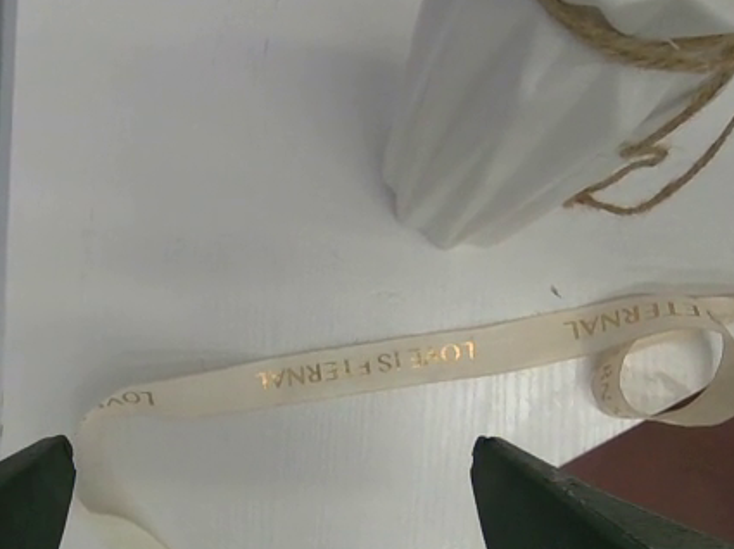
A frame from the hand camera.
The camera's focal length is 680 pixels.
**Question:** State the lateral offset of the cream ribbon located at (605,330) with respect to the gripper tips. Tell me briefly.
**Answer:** Around 16.6 cm right.

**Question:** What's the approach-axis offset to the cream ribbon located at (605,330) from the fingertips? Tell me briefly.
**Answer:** Around 15.1 cm to go.

